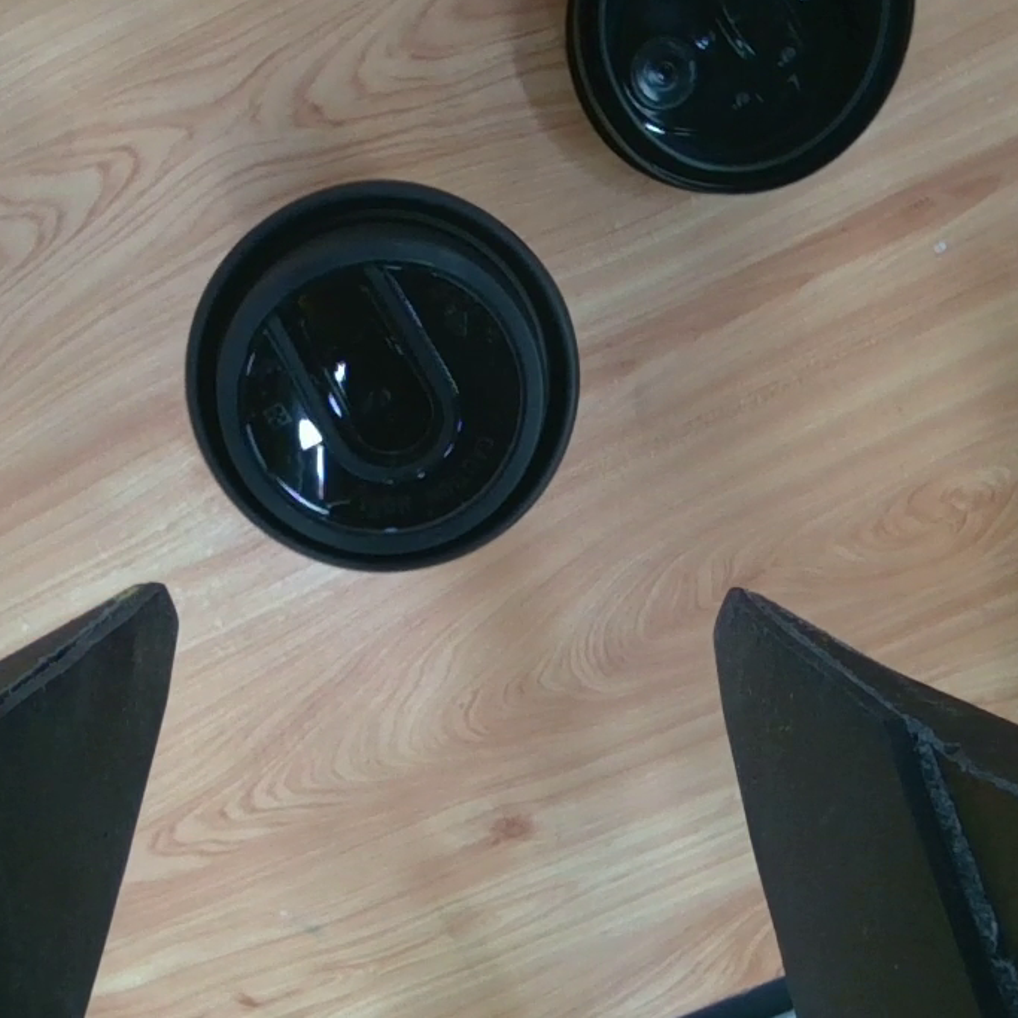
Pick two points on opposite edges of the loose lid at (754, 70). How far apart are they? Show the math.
Actual size ≈ 9.0 cm
Edges: (570, 70), (899, 70)
Size in the image = 899 - 570 = 329 px
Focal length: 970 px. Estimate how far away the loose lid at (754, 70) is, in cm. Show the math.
Distance = focal length × actual size / size in the image = 970 × 9.0 / 329 = 26.5 cm
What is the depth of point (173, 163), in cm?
29.0
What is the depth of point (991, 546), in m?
0.337
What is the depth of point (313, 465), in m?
0.213
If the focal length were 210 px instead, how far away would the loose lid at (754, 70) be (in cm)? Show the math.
Distance = focal length × actual size / size in the image = 210 × 9.0 / 329 = 5.7 cm
